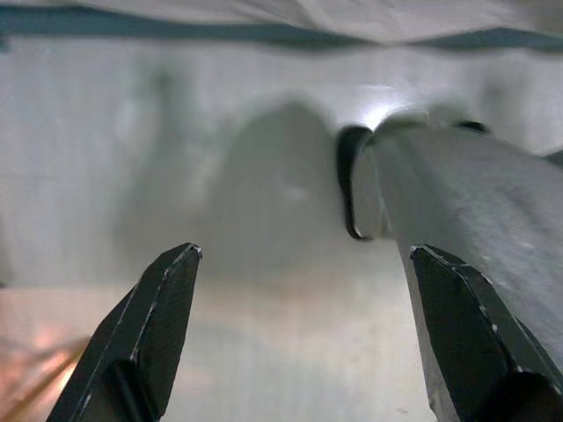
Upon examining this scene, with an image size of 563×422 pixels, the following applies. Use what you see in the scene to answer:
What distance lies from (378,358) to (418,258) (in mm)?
699

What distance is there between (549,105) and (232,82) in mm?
543

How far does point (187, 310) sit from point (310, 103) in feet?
1.927

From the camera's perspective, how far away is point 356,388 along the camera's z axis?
0.754m

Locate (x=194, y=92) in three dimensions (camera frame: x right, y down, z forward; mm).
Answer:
(-161, -216, 664)

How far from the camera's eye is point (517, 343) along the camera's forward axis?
6.9 cm

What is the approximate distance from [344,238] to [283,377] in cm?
33.9

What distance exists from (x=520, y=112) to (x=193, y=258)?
68.3 centimetres

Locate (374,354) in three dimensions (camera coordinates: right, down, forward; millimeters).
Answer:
(189, 298, 730)

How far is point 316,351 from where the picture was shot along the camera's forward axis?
2.442 feet

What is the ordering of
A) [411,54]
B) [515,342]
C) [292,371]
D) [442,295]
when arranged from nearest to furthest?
[515,342] < [442,295] < [411,54] < [292,371]

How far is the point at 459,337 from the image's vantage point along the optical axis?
0.084m

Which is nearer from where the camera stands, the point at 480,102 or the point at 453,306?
the point at 453,306

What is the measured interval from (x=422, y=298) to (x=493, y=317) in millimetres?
33

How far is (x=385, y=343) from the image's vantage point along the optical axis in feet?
2.358

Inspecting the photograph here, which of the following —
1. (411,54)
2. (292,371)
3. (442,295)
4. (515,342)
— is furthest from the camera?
(292,371)

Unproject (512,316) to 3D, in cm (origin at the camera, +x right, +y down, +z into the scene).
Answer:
(4.8, 2.2, 7.5)

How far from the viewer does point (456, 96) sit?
61.0cm

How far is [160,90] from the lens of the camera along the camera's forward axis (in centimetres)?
67.3

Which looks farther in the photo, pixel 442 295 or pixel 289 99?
pixel 289 99

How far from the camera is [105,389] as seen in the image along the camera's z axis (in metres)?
0.065

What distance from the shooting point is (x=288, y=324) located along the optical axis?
741 millimetres
